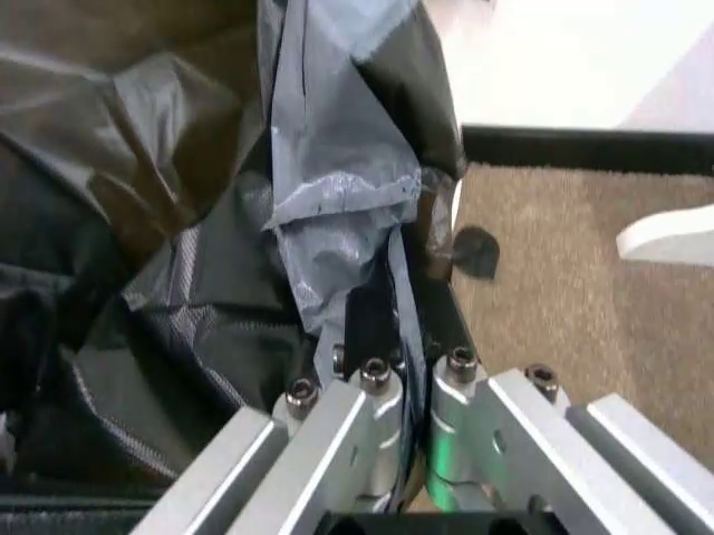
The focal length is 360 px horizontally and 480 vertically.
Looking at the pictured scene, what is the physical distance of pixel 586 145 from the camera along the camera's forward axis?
0.493m

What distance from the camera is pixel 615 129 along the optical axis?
1.561 ft

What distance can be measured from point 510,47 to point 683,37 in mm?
175

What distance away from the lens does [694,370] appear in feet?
1.319

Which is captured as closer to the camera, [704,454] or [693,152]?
[704,454]

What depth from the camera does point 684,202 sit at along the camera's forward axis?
1.608 feet

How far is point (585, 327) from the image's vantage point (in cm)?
43.1

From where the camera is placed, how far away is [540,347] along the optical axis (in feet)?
1.394

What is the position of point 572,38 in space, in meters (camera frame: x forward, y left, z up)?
(0.401, -0.247, 0.194)

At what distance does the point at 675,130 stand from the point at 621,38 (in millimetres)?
156

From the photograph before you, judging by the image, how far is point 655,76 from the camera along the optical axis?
1.372 ft

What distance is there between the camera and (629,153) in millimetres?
493

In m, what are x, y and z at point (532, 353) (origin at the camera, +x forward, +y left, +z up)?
(0.422, -0.211, -0.073)

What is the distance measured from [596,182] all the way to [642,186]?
0.198ft

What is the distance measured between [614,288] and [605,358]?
0.077 meters

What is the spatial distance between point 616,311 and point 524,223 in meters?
0.133

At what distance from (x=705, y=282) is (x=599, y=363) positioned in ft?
0.553

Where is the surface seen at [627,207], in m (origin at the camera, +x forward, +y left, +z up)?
(0.493, -0.379, 0.064)

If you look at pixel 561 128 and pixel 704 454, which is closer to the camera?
pixel 704 454

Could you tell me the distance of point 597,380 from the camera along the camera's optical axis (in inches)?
15.95
